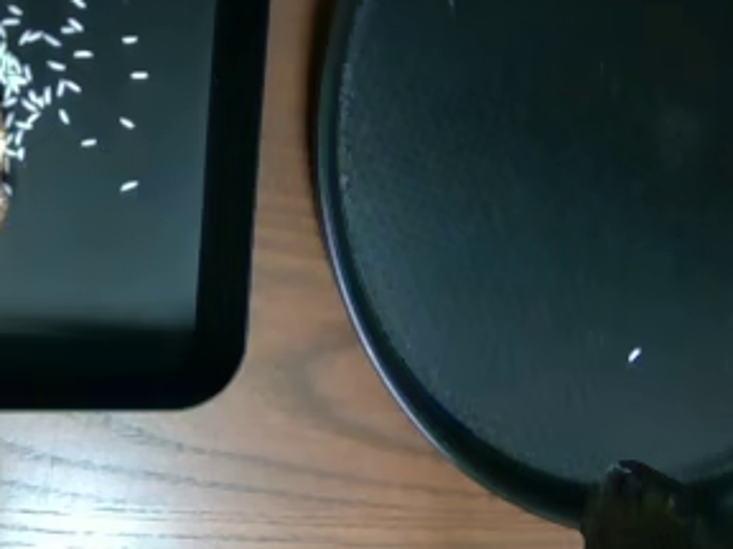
Query: Is the spot at (670, 517) nearer to the point the photo was taken from than the spot at (370, 377)?
[1] Yes
[2] No
Result: 1
Query: is the camera less than 56 centimeters away from the spot at (108, 517)
[1] Yes
[2] No
Result: 1
Query: what depth is the spot at (586, 364) at
[1] 40.3 centimeters
[2] 62.8 centimeters
Result: 1
Query: Between the spot at (614, 512) and the spot at (703, 479), which is at greater depth?
[1] the spot at (614, 512)
[2] the spot at (703, 479)
Result: 2
Query: Estimate depth: the spot at (604, 446).
[1] 88.9 centimeters
[2] 41.4 centimeters
[3] 60.7 centimeters
[4] 130.3 centimeters
Result: 2
